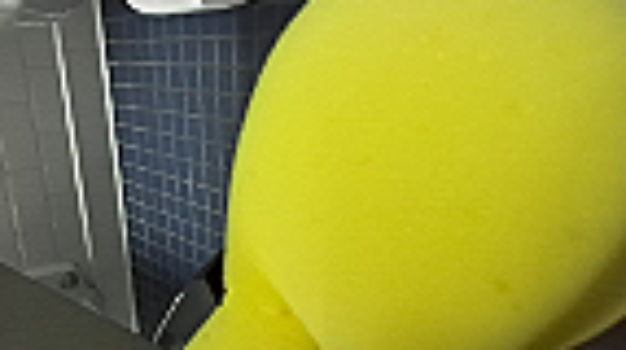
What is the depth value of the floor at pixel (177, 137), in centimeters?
Depth: 87.3cm.
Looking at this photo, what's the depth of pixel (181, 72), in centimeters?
It's about 81.5cm away.
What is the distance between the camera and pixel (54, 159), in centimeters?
It's roughly 93.3cm from the lens.
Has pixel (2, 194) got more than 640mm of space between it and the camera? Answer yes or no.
Yes
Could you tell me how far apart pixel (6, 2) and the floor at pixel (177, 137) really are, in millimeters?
~524mm
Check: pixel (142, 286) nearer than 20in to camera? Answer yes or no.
No
